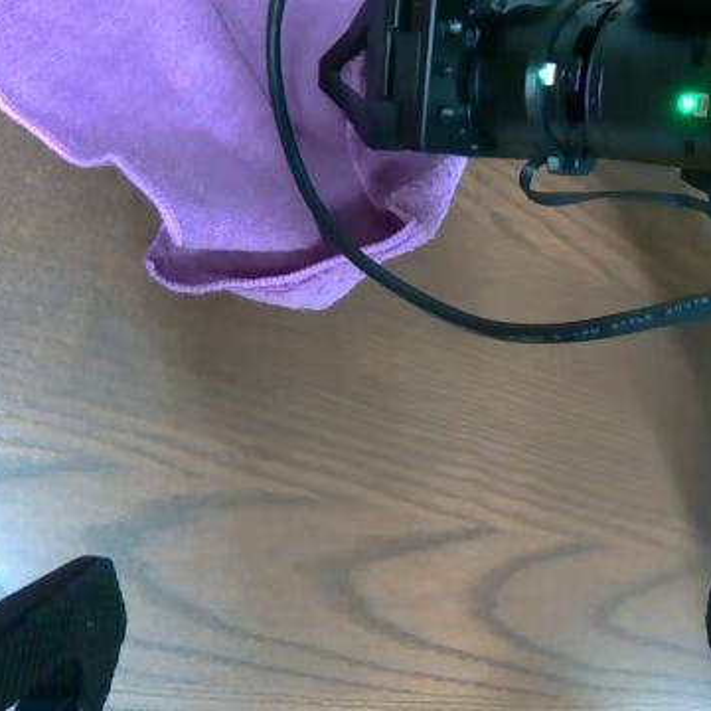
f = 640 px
Question: From the tips of the fingers, how far forward along the approach axis is the purple cloth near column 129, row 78? Roughly is fine. Don't use digits.
Answer: Twenty-five centimetres

Question: Looking at the image, how far left or right of the fingertips is the purple cloth? Roughly is fine. Don't use digits.
Answer: Thirteen centimetres to the left

Question: How much up or down, in tool terms, separates the jaws' aim from the purple cloth? Roughly is fine. Don't use digits.
Answer: Six centimetres up

